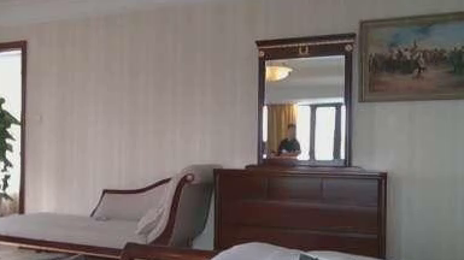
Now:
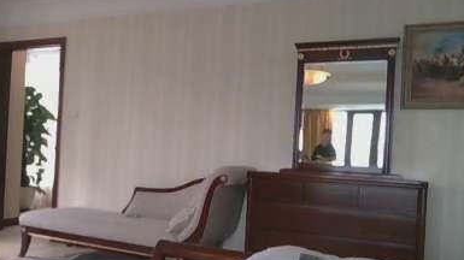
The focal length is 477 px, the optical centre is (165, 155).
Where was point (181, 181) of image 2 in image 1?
[148, 181]
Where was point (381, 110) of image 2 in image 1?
[341, 103]
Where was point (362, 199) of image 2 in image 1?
[325, 192]
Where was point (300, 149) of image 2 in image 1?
[265, 145]
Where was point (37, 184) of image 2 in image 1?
[4, 191]
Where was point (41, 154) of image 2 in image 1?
[6, 160]
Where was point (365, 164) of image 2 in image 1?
[329, 157]
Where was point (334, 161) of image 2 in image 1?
[299, 156]
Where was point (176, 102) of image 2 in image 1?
[141, 103]
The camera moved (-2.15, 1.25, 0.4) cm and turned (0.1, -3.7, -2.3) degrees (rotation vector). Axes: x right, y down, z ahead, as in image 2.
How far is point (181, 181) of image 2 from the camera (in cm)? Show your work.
Match in image 1: (148, 181)
Lens distortion: small
Without the rotation = (148, 181) rotated by (-0.1, 3.7, 2.3) degrees = (178, 182)
Parallax in x = 178 - 181 = -3 px, too small to triangulate
Depth: about 410.7 cm
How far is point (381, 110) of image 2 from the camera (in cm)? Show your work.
Match in image 1: (341, 103)
Lens distortion: small
Without the rotation = (341, 103) rotated by (-0.1, 3.7, 2.3) degrees = (379, 110)
Parallax in x = 379 - 381 = -2 px, too small to triangulate
Depth: about 339.1 cm
